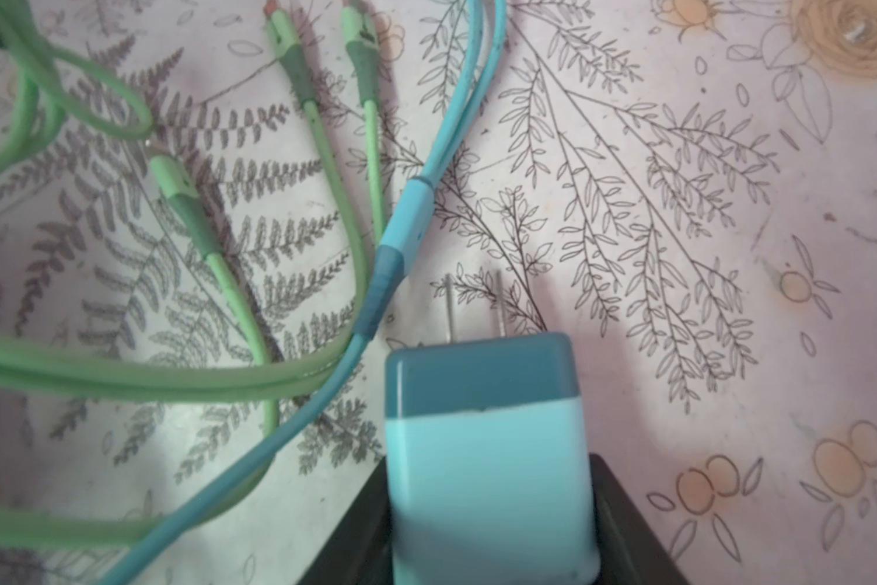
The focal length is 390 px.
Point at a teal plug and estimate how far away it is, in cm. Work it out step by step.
Position in the image: (490, 490)
Edge pixels: (389, 483), (589, 461)
Apparent size = sqrt((589 - 389)^2 + (483 - 461)^2) = 201 px
Physical size: about 3.9 cm
Distance = focal length * physical size / apparent size = 390 * 3.9 / 201 = 7.6 cm
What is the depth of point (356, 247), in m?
0.113
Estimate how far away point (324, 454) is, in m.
0.103
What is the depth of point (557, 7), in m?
0.133
